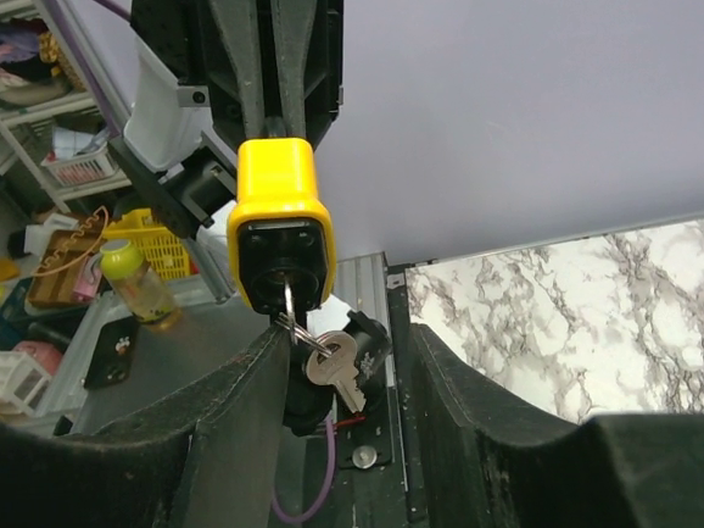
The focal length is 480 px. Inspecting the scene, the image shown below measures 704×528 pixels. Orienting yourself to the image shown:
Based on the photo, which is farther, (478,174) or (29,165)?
(29,165)

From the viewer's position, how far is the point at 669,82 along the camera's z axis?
659mm

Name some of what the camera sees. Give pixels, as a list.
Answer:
- silver key [337, 372]

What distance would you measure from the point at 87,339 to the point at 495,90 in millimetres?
812

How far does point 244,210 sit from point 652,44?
717mm

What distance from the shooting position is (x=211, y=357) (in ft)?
2.545

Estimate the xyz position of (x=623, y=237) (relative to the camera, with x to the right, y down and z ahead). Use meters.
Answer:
(0.440, -0.044, 0.757)

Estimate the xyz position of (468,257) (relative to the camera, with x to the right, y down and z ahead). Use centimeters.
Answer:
(19.9, -1.0, 81.1)

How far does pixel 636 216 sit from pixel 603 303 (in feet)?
0.775

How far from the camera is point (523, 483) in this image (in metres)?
0.043

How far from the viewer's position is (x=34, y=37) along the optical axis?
1891 millimetres

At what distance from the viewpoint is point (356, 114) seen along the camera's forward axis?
2.265ft

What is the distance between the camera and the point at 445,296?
75.8cm

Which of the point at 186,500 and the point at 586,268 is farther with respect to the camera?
the point at 586,268

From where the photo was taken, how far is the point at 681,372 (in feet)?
1.870

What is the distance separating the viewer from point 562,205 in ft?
2.610

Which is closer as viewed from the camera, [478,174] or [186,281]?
[478,174]

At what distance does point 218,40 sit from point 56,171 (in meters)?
2.395
